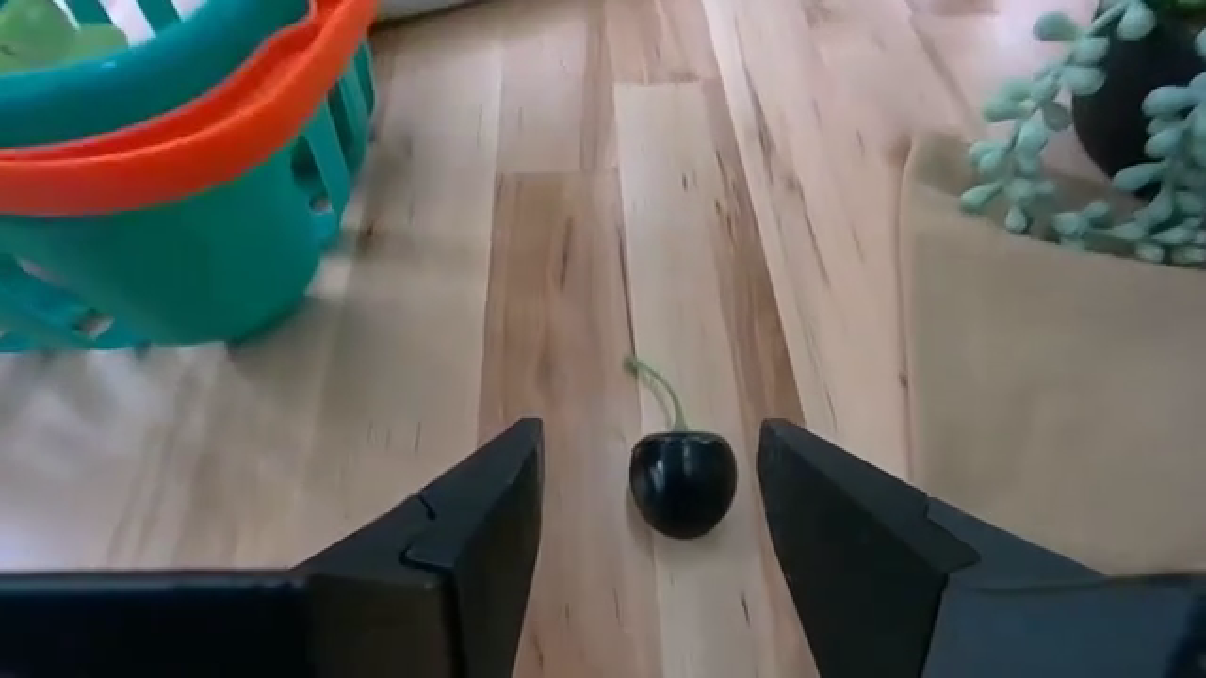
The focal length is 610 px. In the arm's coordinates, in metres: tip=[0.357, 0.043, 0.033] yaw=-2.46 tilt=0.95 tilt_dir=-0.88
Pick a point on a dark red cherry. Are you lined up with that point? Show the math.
Dark red cherry: pixel (683, 483)
Where the gripper would land if lowered straight down: (654, 515)
Gap right in the image ≈ 0.006 m
Gap up in the image ≈ 0.006 m
Image right, in the arm's axes = (cos(yaw), sin(yaw)) = (cos(-2.46), sin(-2.46)) = (-0.777, -0.630)
Image up, in the arm's axes = (-sin(yaw), cos(yaw)) = (0.630, -0.777)
Move = gap right × image right + gap up × image up = 0.006 × (-0.777, -0.630) + 0.006 × (0.630, -0.777) = (-0.001, -0.008) m
New position = tip + move = (0.357, 0.043) + (-0.001, -0.008) = (0.356, 0.035) m
Distance to move = √((-0.001)² + (-0.008)²) = 0.008 m
Lined up (within 0.02 m)? 0.008 < 0.02, so yes
